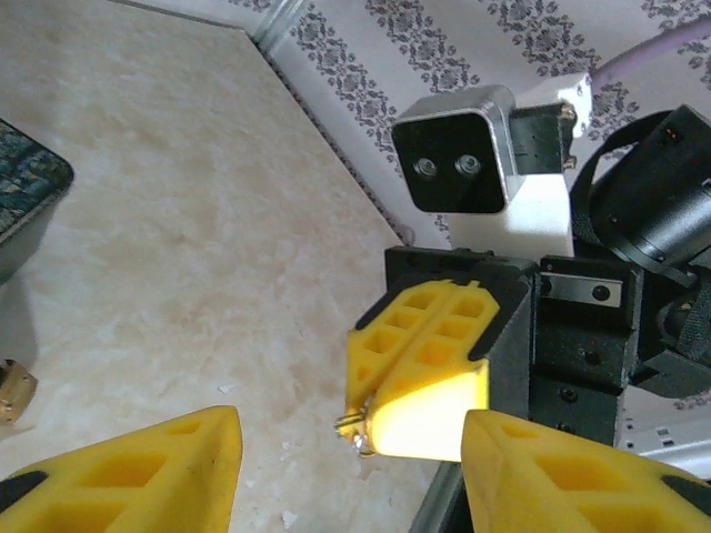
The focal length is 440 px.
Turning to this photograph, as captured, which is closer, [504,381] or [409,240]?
[504,381]

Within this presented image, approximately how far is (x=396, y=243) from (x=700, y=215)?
538mm

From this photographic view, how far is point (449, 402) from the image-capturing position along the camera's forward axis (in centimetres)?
12.5

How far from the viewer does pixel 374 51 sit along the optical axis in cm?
74.4

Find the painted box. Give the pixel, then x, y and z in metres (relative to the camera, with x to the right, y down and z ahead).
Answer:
(22, 189), at (-0.190, -0.047, 0.253)

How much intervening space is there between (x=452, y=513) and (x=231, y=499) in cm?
44.1

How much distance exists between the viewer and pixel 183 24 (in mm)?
645

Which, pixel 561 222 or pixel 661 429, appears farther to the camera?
pixel 661 429

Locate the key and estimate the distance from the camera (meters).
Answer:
(356, 429), 0.127 meters

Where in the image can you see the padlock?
[11, 391]

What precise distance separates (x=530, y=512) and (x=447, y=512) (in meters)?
0.46

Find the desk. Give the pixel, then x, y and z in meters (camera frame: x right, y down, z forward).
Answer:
(178, 222), at (-0.169, -0.047, 0.434)

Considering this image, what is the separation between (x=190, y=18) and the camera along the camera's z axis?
0.67 metres

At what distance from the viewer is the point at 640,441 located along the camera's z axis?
2.218 feet

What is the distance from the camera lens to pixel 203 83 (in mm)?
597

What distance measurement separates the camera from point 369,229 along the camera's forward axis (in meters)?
0.69

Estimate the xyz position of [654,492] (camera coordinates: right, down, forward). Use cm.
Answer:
(4.3, 3.1, 6.0)

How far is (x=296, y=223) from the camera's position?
566mm

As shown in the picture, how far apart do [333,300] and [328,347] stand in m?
0.07

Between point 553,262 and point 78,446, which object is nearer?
point 553,262

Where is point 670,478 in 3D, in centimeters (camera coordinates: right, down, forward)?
(4.8, 3.1, 6.4)
